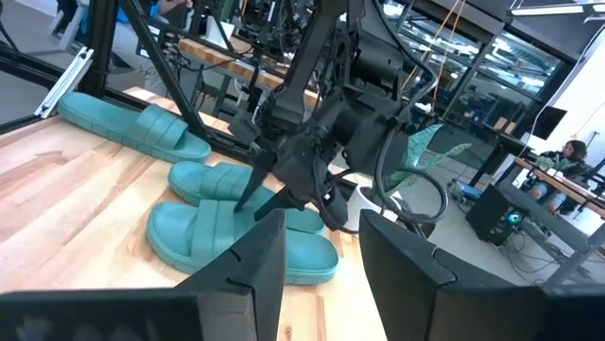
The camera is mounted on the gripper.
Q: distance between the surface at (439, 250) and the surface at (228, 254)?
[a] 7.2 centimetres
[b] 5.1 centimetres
b
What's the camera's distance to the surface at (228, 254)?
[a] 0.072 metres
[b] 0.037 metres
a
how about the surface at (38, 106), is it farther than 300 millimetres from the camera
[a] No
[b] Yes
b
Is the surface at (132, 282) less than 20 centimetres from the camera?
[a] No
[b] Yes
a
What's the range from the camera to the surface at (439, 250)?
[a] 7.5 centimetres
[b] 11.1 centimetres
a
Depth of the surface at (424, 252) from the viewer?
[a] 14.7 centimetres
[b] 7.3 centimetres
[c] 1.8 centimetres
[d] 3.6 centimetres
b
